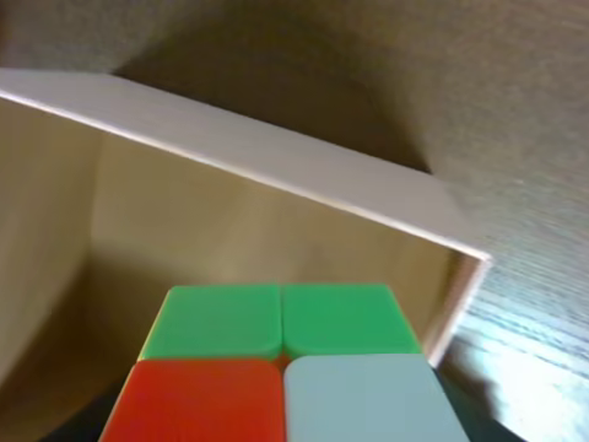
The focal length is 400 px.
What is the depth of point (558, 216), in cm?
20.1
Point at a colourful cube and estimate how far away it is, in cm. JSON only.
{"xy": [217, 319], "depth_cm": 8.2}
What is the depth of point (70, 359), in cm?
26.1
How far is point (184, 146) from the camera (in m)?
0.121
